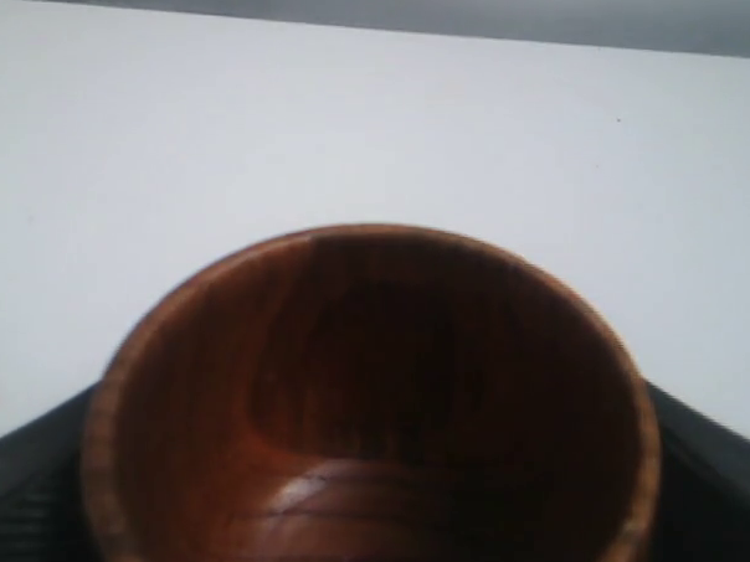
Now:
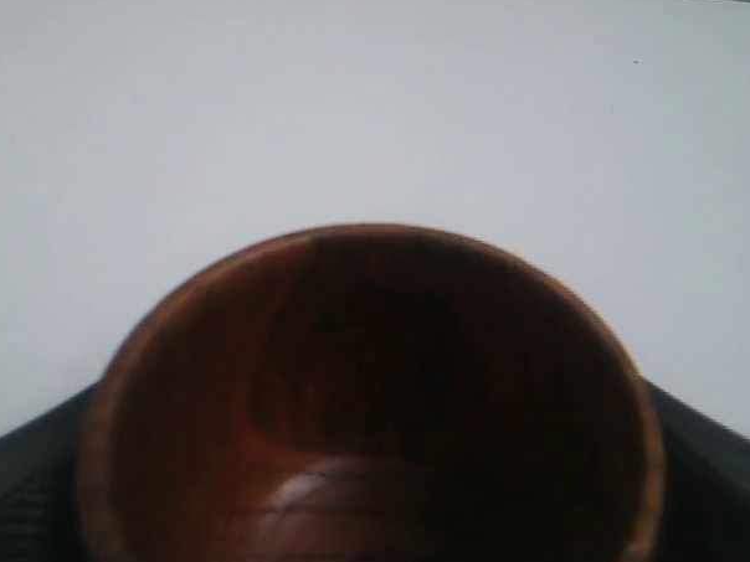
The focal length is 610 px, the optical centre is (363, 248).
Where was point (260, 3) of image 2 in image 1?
[260, 71]
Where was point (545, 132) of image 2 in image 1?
[533, 190]
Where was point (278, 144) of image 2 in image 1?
[280, 211]
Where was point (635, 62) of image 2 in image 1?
[618, 118]
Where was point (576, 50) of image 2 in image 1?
[562, 107]
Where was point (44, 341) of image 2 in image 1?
hidden
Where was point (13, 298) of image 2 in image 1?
[33, 373]
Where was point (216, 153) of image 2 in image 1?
[222, 222]
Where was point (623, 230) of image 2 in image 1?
[610, 286]
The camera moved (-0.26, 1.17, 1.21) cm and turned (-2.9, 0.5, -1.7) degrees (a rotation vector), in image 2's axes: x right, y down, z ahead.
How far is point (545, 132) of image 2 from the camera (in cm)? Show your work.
Match in image 1: (533, 190)
Lens distortion: small
Without the rotation = (533, 190) rotated by (2.9, -0.5, 1.7) degrees = (530, 164)
Parallax in y = 164 - 132 = 32 px
Pixels from centre = 164 - 248 = -84 px
Depth = (focal length * move down - pixels from centre * move ahead) / parallax = (610 * 1.17 - (-84) * 1.21) / 32 = (713.7 - (-101.64)) / 32 = 815.34 / 32 = 25.5 cm
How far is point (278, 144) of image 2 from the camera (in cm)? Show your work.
Match in image 1: (280, 211)
Lens distortion: small
Without the rotation = (280, 211) rotated by (2.9, -0.5, 1.7) degrees = (276, 177)
Parallax in y = 177 - 144 = 33 px
Pixels from centre = 177 - 248 = -71 px
Depth = (focal length * move down - pixels from centre * move ahead) / parallax = (610 * 1.17 - (-71) * 1.21) / 33 = (713.7 - (-85.91)) / 33 = 799.61 / 33 = 24.2 cm
